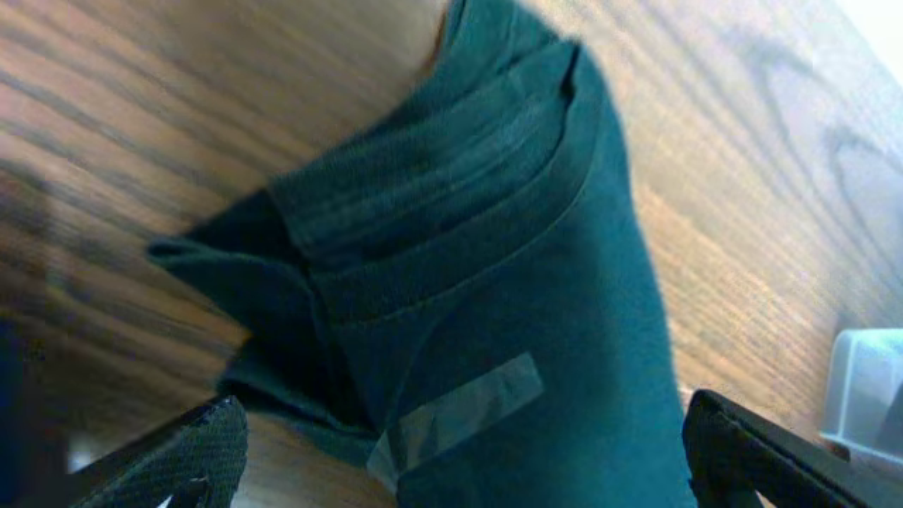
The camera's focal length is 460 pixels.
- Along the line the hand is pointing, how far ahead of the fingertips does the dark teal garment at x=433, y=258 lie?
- Approximately 6.4 cm
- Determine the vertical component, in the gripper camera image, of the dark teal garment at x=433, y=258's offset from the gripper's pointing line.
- 0.5 cm up
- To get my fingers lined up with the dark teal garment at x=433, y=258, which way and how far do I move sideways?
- 0.6 cm to the left
